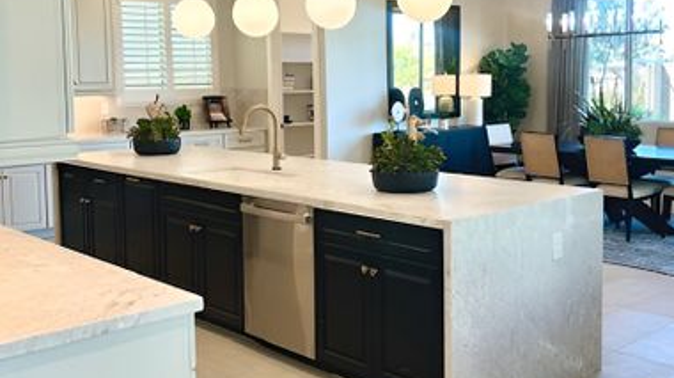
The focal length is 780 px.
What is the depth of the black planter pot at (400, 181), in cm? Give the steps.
Edges: (372, 181), (437, 182)
Physical size: about 31.0 cm
Size in pixels = sqrt((437 - 372)^2 + (182 - 181)^2) = 65 px
Distance = focal length * physical size / size in pixels = 780 * 31.0 / 65 = 372.0 cm
